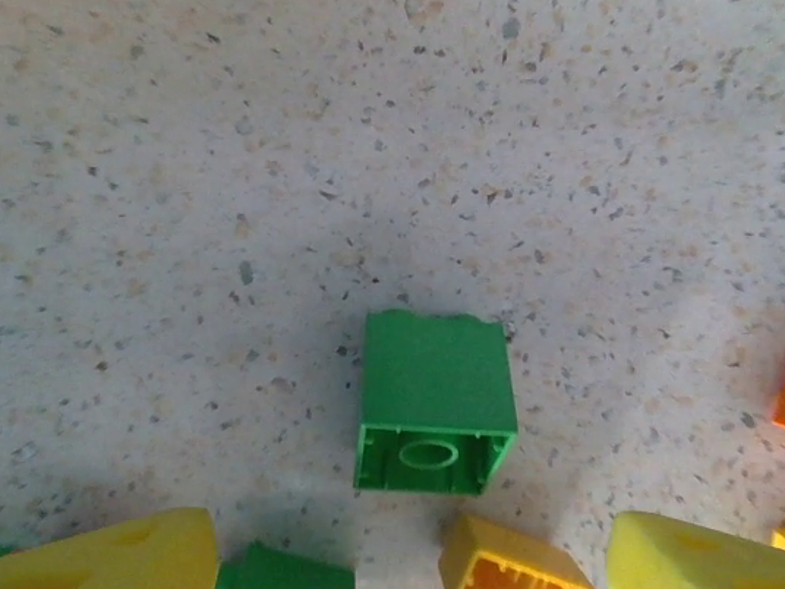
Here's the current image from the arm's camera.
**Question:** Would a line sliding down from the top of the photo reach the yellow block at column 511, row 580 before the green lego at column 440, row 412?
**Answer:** no

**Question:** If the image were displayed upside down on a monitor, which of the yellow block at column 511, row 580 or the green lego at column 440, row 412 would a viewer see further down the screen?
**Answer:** the green lego

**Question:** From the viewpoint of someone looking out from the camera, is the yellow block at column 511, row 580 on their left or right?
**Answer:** right

